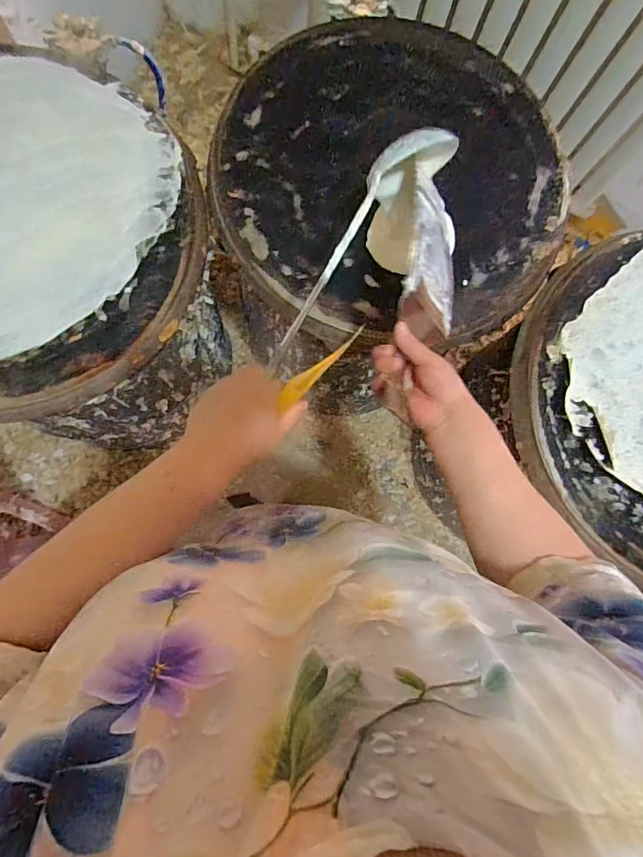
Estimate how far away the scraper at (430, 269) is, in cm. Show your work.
Edge pixels: (435, 187), (419, 340)
Physical span ≈ 17.9 cm
Span in pixels = √((435 − 419)² + (340 − 187)²) = 154 px
Focal length ≈ 460 px
Depth = focal length × physical span ÷ span in pixels = 460 × 17.9 ÷ 154 = 53.5 cm
